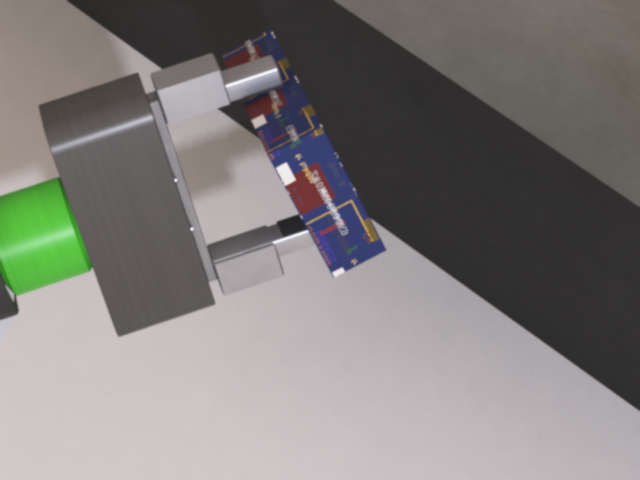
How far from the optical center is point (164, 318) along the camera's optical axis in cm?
132.2

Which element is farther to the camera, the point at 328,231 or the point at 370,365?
the point at 370,365

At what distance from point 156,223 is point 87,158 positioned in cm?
6.0

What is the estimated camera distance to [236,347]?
159.9cm

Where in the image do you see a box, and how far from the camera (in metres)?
[308, 163], 1.236 metres

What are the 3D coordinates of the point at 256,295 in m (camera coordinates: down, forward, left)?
(0.041, 1.621, 0.047)

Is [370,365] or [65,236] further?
[370,365]

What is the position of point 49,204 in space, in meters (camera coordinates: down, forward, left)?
(-0.021, 1.286, 0.160)

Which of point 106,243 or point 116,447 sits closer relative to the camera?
point 106,243

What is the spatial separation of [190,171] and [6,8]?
22.2 centimetres

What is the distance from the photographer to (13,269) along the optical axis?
1285mm

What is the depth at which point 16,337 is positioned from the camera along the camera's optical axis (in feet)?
5.280

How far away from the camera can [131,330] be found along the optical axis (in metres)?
1.322

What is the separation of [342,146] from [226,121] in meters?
0.140

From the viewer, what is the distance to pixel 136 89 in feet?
4.185

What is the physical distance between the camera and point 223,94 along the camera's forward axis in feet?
4.202

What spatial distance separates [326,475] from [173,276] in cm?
29.2

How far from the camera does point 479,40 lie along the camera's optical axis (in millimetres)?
2649
